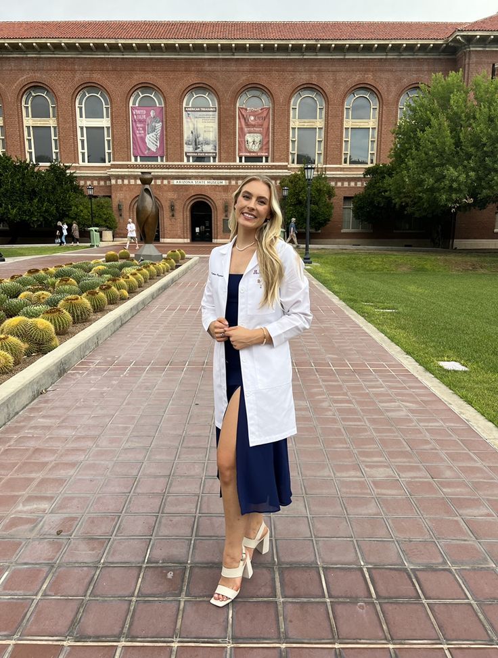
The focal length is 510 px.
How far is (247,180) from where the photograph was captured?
2.49 metres

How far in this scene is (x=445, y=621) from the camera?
7.69 feet

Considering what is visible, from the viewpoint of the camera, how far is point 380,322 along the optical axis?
9570mm

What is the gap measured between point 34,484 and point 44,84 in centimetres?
4127

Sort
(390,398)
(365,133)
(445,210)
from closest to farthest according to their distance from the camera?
(390,398), (445,210), (365,133)

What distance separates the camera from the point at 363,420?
15.7 feet

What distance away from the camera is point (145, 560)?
278cm

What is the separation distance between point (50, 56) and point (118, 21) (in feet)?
24.4

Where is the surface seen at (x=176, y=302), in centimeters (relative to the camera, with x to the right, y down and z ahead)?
(-169, -61, 1178)

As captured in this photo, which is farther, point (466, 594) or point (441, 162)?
point (441, 162)

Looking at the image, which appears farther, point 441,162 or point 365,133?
point 365,133

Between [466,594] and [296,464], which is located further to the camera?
[296,464]

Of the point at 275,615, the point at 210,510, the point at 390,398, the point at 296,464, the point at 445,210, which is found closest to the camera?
the point at 275,615

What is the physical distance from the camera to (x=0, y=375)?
5.76 metres

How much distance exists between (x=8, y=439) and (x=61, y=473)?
2.82ft

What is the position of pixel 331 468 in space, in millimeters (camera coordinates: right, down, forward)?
(624, 1054, 3820)

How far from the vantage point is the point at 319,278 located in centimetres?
1733

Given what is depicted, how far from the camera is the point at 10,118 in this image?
38.0 metres

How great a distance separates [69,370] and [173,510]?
3.62 meters

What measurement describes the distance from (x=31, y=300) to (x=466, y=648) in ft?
30.0

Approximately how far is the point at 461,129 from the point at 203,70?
845 inches

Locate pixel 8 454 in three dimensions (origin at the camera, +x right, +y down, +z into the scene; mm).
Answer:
(-1895, 992, 4000)

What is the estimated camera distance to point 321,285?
50.7 ft
